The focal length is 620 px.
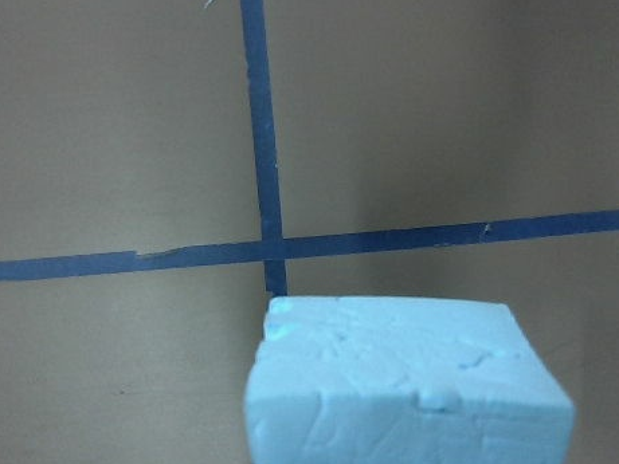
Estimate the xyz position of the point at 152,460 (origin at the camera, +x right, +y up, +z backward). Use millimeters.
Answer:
(-78, -114, -312)

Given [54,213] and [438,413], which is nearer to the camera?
[438,413]

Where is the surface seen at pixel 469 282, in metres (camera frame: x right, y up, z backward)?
(0.076, -0.024, -0.294)

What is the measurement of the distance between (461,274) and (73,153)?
18.9 cm

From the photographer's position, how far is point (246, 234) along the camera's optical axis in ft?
0.965

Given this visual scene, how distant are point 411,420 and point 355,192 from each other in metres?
0.182

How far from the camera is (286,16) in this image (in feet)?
0.919

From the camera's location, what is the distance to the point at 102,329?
11.94 inches

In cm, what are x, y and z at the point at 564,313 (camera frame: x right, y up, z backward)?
(12.3, -3.9, -29.5)

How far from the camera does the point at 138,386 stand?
307 mm

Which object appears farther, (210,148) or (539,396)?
(210,148)

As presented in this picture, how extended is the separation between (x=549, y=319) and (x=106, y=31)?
246 mm

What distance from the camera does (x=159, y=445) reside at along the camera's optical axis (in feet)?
1.021

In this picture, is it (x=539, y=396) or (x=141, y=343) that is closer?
(x=539, y=396)

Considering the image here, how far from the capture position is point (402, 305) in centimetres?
15.4

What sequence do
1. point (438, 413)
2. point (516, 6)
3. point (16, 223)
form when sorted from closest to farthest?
point (438, 413) → point (516, 6) → point (16, 223)

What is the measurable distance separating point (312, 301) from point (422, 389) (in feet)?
0.148

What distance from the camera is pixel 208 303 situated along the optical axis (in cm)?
30.0

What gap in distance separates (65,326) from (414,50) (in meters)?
0.209

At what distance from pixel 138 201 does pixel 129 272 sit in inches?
1.35

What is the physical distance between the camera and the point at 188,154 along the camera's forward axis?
290 millimetres

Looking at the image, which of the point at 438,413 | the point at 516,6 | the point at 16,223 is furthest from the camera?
the point at 16,223

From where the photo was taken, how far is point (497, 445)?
0.116 m
